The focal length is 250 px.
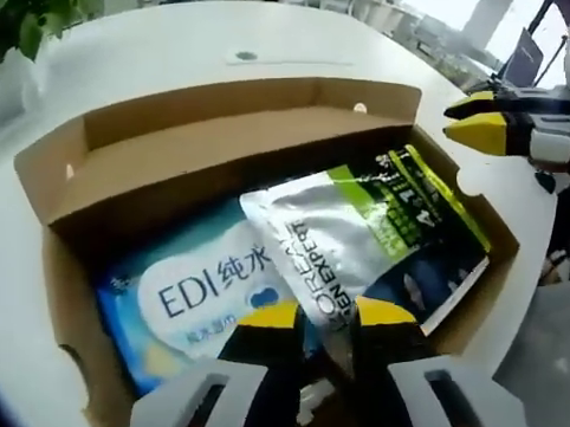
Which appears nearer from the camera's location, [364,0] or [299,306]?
[299,306]

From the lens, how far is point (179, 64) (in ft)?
1.13

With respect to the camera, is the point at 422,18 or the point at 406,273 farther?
the point at 422,18

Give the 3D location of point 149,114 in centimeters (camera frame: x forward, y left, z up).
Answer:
(21.8, 14.6, 9.6)

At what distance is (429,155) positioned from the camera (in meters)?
0.19

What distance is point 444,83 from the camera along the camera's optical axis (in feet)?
1.95

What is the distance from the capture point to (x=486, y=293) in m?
0.13

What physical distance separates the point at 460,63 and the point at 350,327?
8.654 ft

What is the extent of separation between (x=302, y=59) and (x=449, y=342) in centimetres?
50.1

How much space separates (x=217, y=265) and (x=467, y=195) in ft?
0.65

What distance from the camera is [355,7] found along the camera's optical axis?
2.37 m

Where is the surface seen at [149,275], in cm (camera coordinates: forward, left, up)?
(13.6, 8.5, -3.9)

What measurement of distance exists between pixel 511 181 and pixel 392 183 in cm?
43.4

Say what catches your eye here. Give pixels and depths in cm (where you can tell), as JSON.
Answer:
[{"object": "open cardboard shoe box", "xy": [237, 144]}, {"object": "round white table", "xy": [177, 38], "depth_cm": 40.7}]

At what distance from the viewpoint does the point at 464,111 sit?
0.15 meters

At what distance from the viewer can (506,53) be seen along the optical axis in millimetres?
2291

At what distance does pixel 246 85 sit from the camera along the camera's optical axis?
25.6 centimetres

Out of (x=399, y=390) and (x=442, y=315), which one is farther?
(x=442, y=315)
